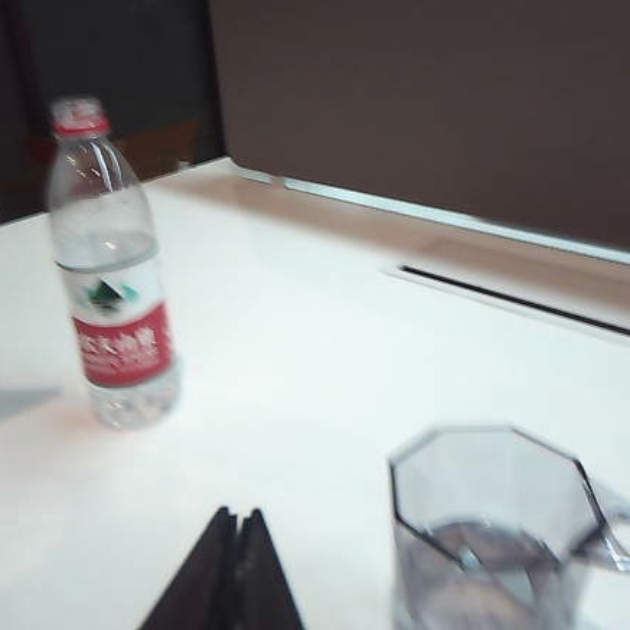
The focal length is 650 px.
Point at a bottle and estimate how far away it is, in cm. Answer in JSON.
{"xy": [104, 244], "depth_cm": 41.2}
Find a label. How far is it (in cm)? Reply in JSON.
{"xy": [117, 304], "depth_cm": 42.7}
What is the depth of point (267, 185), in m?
0.97
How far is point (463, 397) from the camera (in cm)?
48.4
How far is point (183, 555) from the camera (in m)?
0.37
